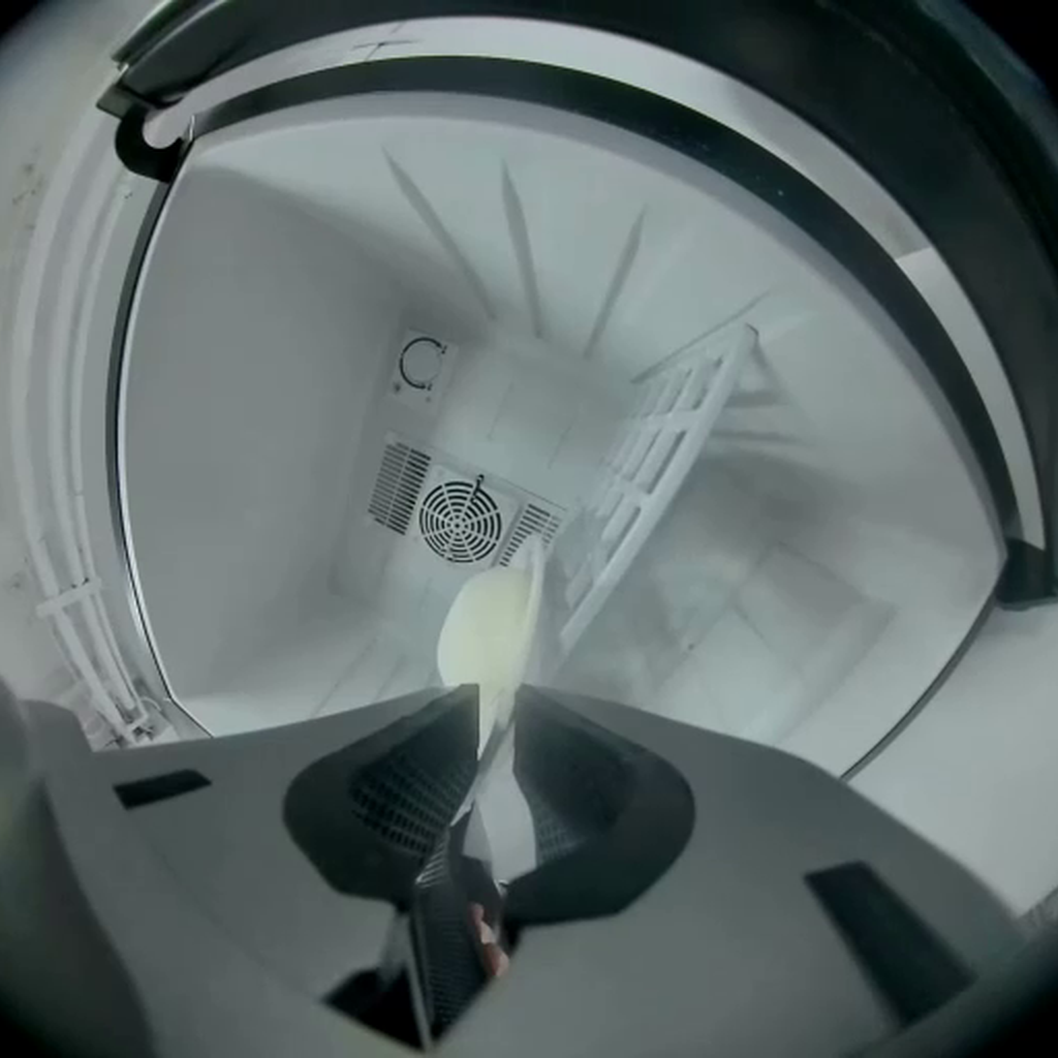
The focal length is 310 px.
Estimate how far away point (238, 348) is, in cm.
13.0
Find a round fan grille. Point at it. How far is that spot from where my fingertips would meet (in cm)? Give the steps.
Where the fingertips would meet: pixel (481, 675), depth ≈ 10.7 cm
Round fan grille: pixel (459, 515), depth ≈ 28.6 cm
Ahead = object depth − fingertip depth = 28.6 − 10.7 = 17.9 cm
Right of the fingertips ≈ -3.1 cm
Down from the fingertips ≈ -6.6 cm
Distance = √(ahead² + right² + down²) = √(17.9² + (-3.1)² + (-6.6)²) = 19.3 cm
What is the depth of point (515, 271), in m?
0.12
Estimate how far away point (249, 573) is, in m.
0.22
